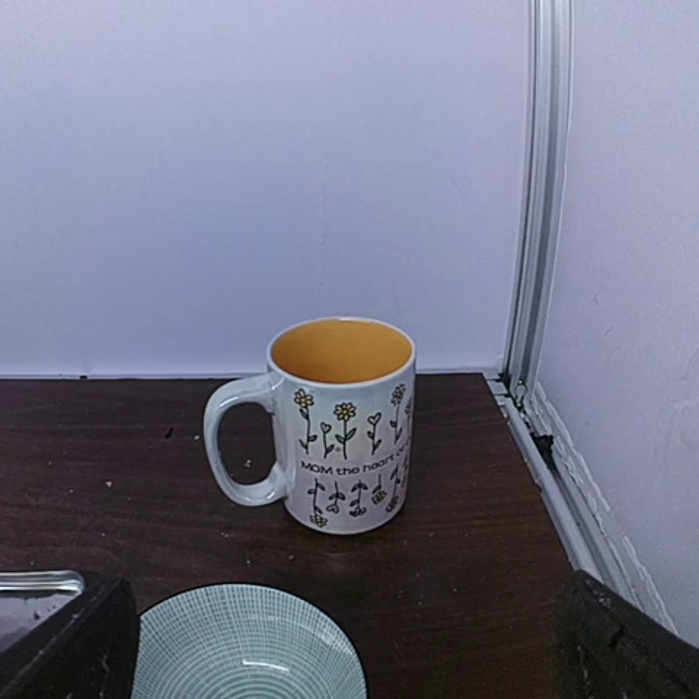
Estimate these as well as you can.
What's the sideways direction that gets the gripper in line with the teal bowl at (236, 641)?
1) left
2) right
1
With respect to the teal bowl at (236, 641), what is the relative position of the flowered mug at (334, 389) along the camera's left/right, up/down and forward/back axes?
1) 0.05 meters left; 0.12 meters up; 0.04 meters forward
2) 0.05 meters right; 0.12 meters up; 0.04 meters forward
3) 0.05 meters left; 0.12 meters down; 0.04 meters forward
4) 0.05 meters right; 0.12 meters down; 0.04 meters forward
2
